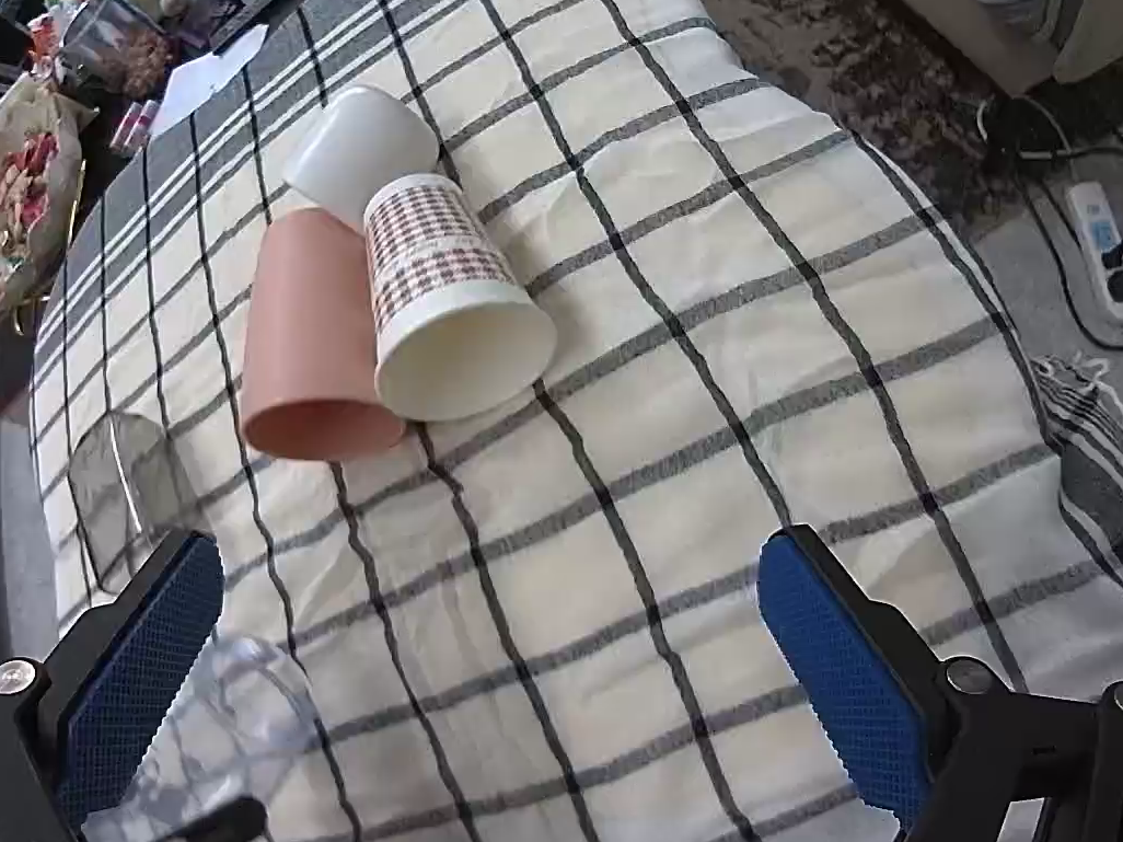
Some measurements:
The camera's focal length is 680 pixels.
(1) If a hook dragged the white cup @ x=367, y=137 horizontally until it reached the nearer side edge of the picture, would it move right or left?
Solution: left
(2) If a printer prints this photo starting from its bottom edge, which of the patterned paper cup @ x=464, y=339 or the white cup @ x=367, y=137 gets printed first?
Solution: the patterned paper cup
